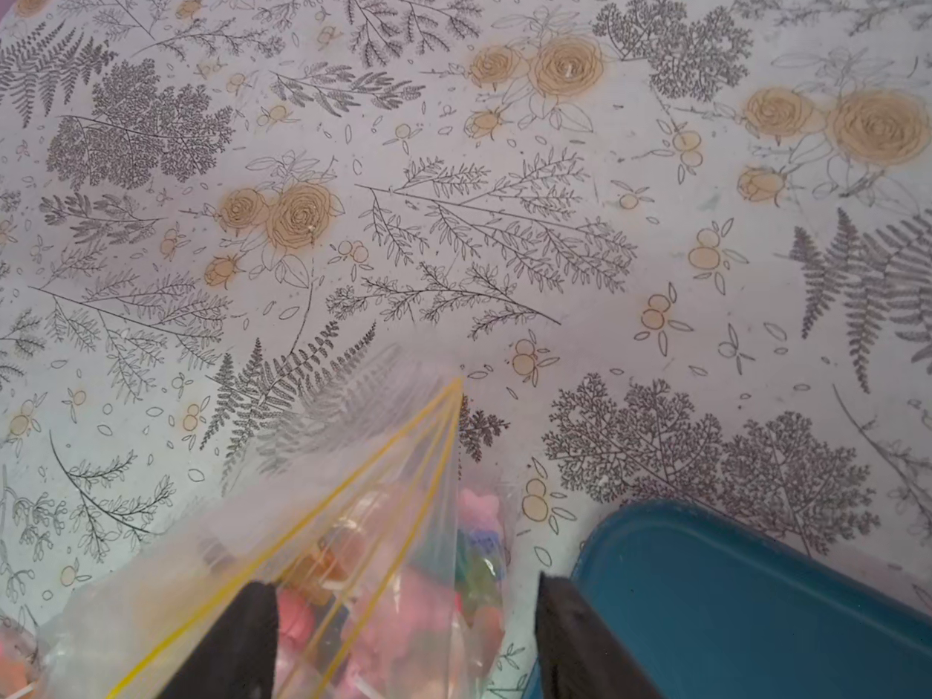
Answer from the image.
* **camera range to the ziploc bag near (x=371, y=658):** 7.3 inches
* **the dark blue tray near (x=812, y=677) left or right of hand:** right
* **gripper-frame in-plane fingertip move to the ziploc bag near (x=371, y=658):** 0.5 inches to the left, 3.9 inches down
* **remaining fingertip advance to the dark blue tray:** 1.7 inches
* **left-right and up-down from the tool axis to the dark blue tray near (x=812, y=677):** 5.5 inches to the right, 3.5 inches down
